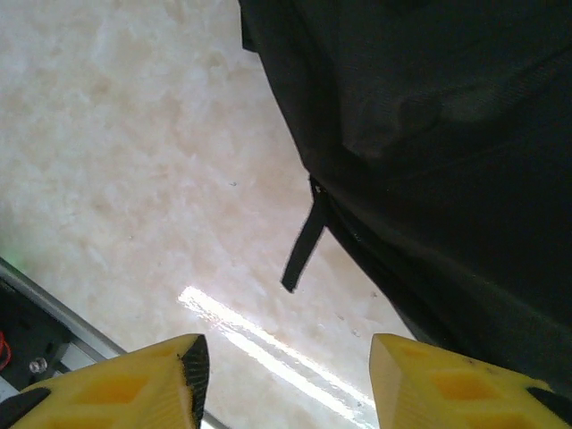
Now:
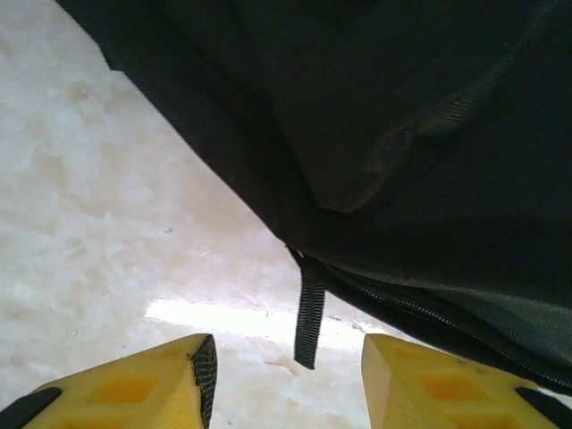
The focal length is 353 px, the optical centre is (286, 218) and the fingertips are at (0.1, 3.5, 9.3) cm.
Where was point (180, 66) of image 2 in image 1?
[286, 28]
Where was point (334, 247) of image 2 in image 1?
[344, 184]
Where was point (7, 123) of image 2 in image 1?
[158, 67]
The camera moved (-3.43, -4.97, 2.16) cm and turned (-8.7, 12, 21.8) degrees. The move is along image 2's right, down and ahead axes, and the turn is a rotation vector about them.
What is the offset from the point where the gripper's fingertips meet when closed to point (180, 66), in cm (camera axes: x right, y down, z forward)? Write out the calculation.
Match in image 1: (286, 28)
Lens distortion: small
Without the rotation = (286, 28) rotated by (8.7, -12, -21.8) degrees = (115, -27)
Shift in y = -27 − 66 = -93 px
Pixels from centre = -27 − 218 = -245 px
Depth = (focal length × move down − pixels from centre × move ahead) / shift = (353 × (-4.97) − (-245) × 2.16) / (-93) = (-1754.41 − (-529.2)) / (-93) = -1225.21 / (-93) = 13.2 cm
Right of the camera = (x − centre x) × depth / focal length = (180 − 286) × 13.2 / 353 = -4.0 cm
Down from the camera = (y − centre y) × depth / focal length = (66 − 218) × 13.2 / 353 = -5.7 cm
Offset = (right, down, depth) − fingertips = (-4.0, -5.7, 13.2) − (0.1, 3.5, 9.3) = (-4.1, -9.2, 3.9) cm
Between the fingers? no
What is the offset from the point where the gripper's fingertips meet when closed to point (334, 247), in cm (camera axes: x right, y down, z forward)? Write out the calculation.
Match in image 1: (344, 184)
Lens distortion: small
Without the rotation = (344, 184) rotated by (8.7, -12, -21.8) degrees = (244, 125)
Shift in y = 125 − 247 = -122 px
Pixels from centre = 125 − 218 = -93 px
Depth = (focal length × move down − pixels from centre × move ahead) / shift = (353 × (-4.97) − (-93) × 2.16) / (-122) = (-1754.41 − (-200.88)) / (-122) = -1553.53 / (-122) = 12.7 cm
Right of the camera = (x − centre x) × depth / focal length = (334 − 286) × 12.7 / 353 = 1.7 cm
Down from the camera = (y − centre y) × depth / focal length = (247 − 218) × 12.7 / 353 = 1.0 cm
Offset = (right, down, depth) − fingertips = (1.7, 1.0, 12.7) − (0.1, 3.5, 9.3) = (1.6, -2.5, 3.4) cm
Between the fingers? no
